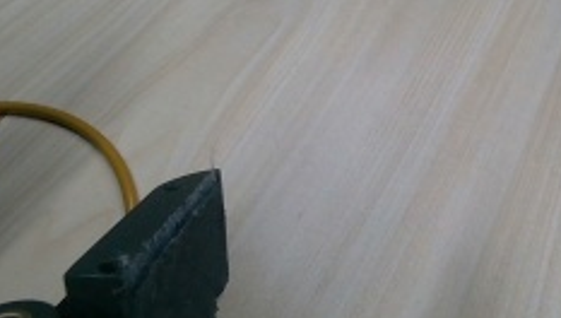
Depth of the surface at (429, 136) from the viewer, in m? 0.201 m
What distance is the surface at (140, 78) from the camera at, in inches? 9.7 in
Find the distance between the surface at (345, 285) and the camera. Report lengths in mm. 175 mm
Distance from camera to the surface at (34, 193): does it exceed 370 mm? Nope
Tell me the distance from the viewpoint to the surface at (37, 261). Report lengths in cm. 20.3 cm
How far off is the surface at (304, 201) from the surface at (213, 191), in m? 0.103 m
